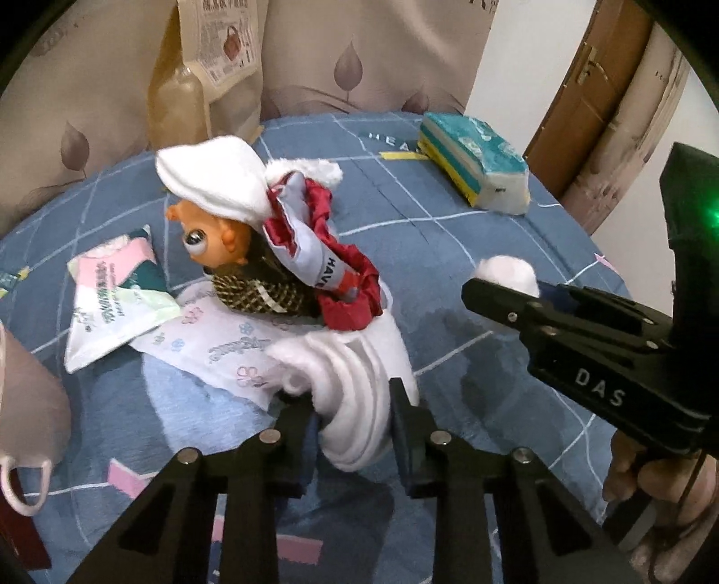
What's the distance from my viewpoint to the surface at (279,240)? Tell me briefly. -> Approximately 4.9 inches.
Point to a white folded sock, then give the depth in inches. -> (355,391), 4.2 inches
